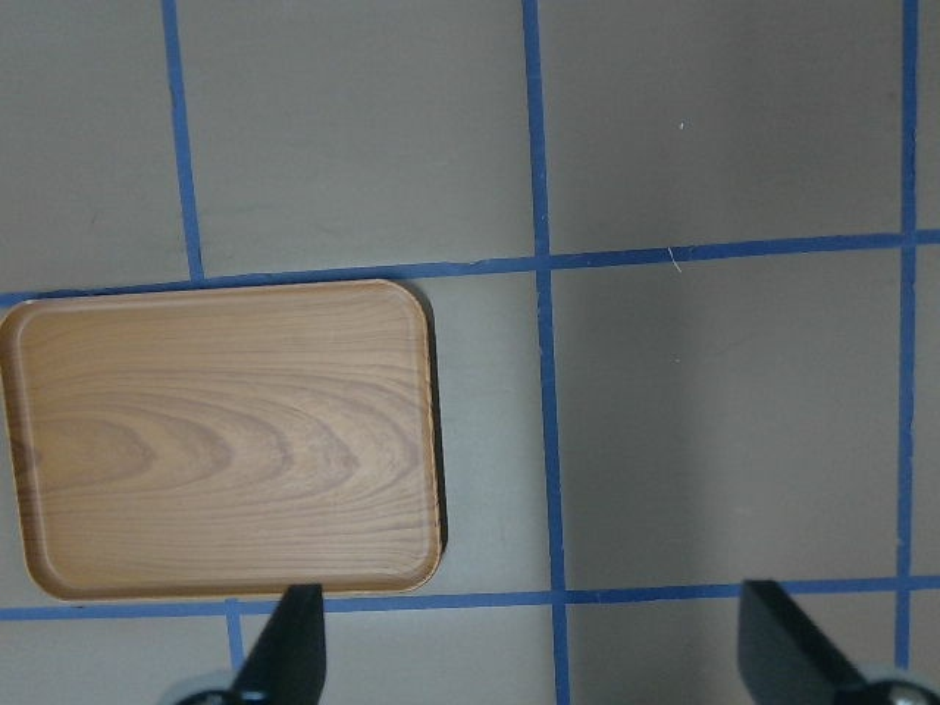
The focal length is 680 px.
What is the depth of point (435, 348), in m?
0.481
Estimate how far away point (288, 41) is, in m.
0.461
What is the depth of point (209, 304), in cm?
48.5
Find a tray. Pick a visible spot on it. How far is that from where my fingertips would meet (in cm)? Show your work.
Where the fingertips would meet: at (526, 599), depth: about 16.0 cm
Tray: at (223, 441), depth: about 49.5 cm
Forward = object depth - fingertip depth = 49.5 - 16.0 = 33.5 cm
Right of the fingertips: about -19.4 cm
Down from the fingertips: about 0.5 cm
Straight-line distance = sqrt(forward^2 + right^2 + down^2) = sqrt(33.5^2 + (-19.4)^2 + 0.5^2) = 38.7 cm
